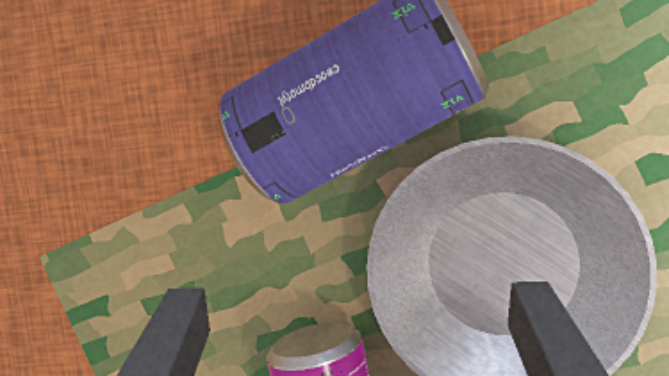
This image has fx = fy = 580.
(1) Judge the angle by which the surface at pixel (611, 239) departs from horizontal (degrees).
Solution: 40 degrees
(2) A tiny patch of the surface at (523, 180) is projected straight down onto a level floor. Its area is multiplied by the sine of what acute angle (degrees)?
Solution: 58 degrees
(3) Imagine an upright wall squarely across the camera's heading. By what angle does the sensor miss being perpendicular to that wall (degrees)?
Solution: 15 degrees
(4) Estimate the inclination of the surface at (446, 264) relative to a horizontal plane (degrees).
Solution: 0 degrees
